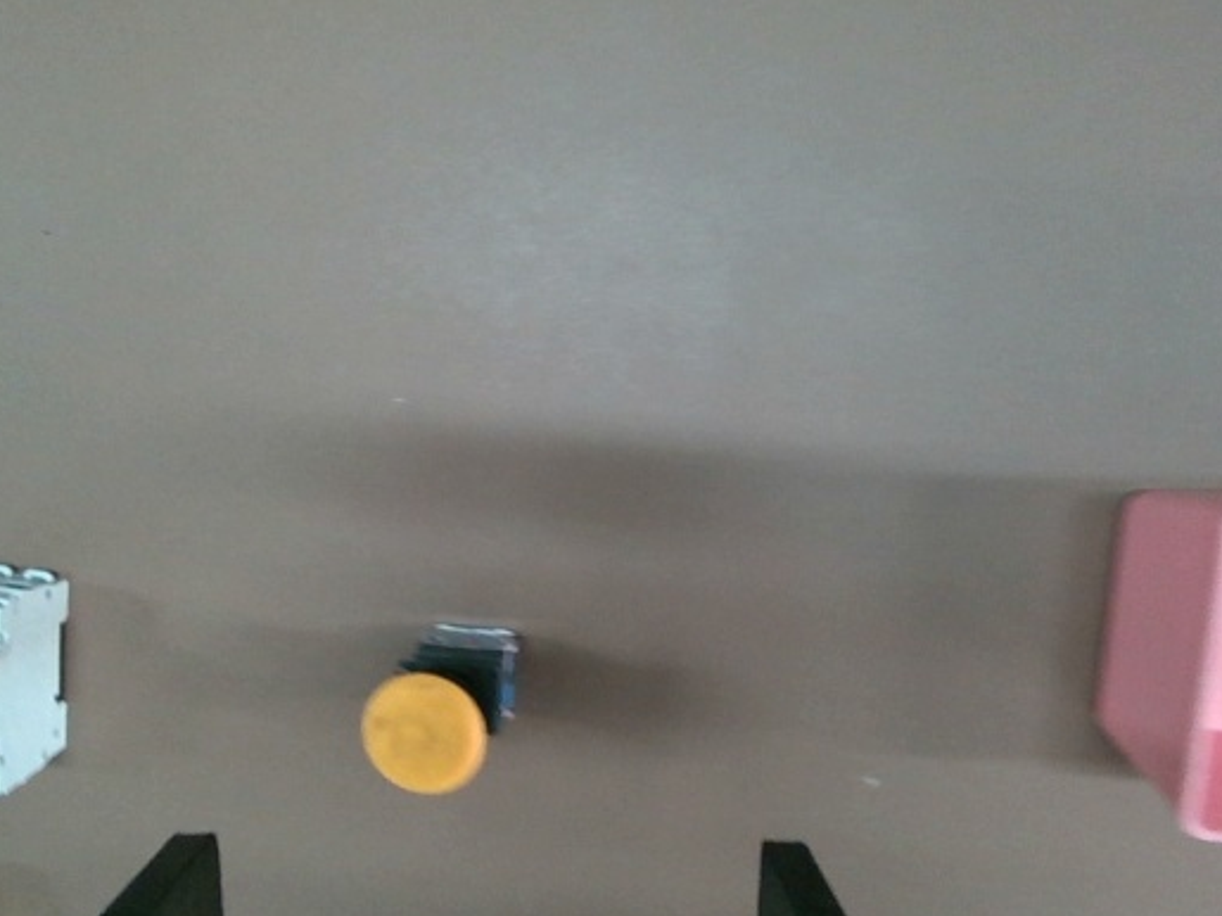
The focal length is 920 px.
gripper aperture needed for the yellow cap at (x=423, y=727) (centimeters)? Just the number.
3.9
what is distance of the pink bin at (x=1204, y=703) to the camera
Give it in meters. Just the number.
0.281
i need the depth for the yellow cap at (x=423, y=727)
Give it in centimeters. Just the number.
28.5
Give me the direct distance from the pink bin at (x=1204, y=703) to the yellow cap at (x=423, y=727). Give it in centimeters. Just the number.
24.1
